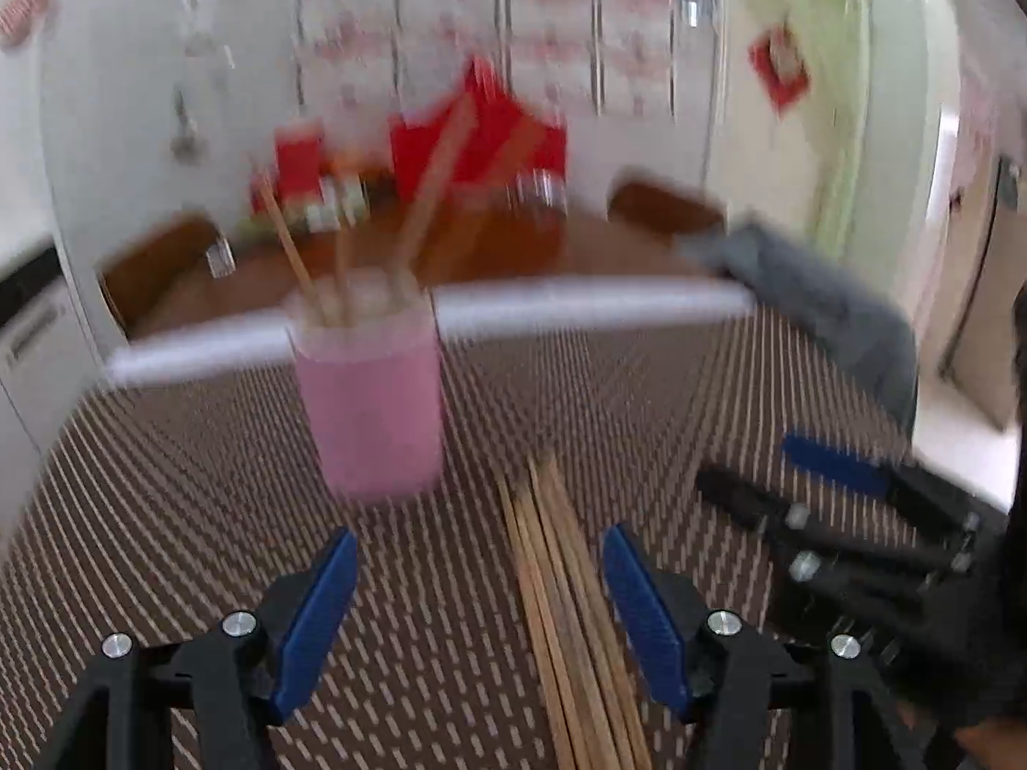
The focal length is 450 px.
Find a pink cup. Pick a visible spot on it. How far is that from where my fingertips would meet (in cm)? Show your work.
Where the fingertips would meet: pixel (477, 536), depth ~ 13.1 cm
Pink cup: pixel (371, 382), depth ~ 24.2 cm
Ahead = object depth - fingertip depth = 24.2 - 13.1 = 11.1 cm
Right of the fingertips ~ -5.8 cm
Down from the fingertips ~ -5.4 cm
Distance = sqrt(ahead**2 + right**2 + down**2) = sqrt(11.1**2 + (-5.8)**2 + (-5.4)**2) = 13.6 cm
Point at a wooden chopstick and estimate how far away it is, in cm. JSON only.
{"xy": [566, 763], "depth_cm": 15.8}
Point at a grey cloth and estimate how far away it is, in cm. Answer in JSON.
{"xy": [834, 297], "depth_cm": 49.1}
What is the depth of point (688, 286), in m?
0.599
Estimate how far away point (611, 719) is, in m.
0.168
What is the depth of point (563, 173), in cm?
101.8
